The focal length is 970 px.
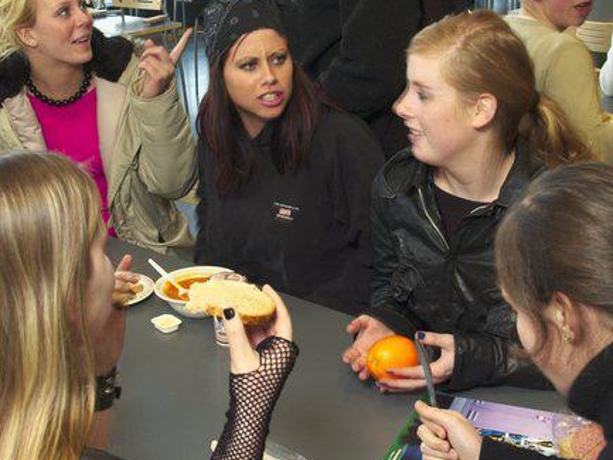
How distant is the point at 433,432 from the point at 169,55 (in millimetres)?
1562

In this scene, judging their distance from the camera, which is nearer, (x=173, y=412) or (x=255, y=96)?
(x=173, y=412)

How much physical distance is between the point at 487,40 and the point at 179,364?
36.6 inches

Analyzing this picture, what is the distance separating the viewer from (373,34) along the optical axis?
8.52 feet

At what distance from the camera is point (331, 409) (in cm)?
168

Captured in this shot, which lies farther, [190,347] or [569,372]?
[190,347]

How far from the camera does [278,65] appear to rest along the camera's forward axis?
2.35 meters

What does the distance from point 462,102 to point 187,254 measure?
124 centimetres

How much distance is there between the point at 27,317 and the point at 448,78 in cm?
117

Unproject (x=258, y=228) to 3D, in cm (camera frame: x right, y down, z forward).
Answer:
(-12, 0, 245)

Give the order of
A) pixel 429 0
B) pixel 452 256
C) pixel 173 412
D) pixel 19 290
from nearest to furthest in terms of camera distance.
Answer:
1. pixel 19 290
2. pixel 173 412
3. pixel 452 256
4. pixel 429 0

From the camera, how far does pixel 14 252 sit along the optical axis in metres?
1.13

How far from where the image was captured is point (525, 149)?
2066 millimetres

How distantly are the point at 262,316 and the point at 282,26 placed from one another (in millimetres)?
1128

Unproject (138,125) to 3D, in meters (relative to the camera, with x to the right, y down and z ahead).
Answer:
(-0.48, -0.30, 2.76)

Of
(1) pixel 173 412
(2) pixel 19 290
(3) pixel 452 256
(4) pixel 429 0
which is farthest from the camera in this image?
(4) pixel 429 0

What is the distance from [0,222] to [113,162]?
177 centimetres

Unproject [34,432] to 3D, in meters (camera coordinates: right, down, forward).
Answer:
(-0.30, 0.23, 1.11)

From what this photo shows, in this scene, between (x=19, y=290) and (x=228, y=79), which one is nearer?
(x=19, y=290)

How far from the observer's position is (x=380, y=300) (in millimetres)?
2186

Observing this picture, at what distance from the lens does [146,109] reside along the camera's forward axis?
266 cm

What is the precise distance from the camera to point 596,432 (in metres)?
1.58

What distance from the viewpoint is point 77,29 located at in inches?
110
